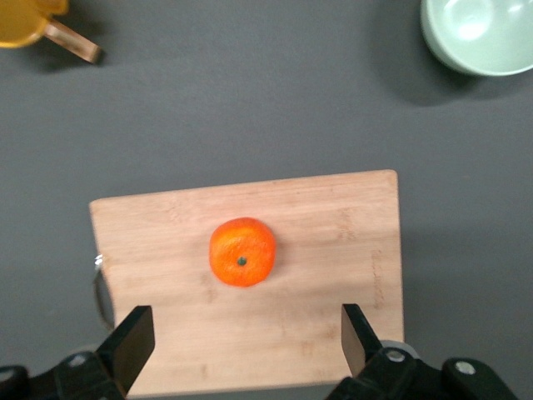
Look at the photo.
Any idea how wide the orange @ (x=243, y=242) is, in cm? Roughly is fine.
My estimate is 6 centimetres.

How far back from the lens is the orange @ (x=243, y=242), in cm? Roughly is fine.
Roughly 30 centimetres.

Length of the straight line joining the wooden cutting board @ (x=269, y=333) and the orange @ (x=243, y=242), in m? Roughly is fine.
Roughly 0.14 metres in a straight line.

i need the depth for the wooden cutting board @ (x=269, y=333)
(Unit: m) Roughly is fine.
0.37 metres, roughly.

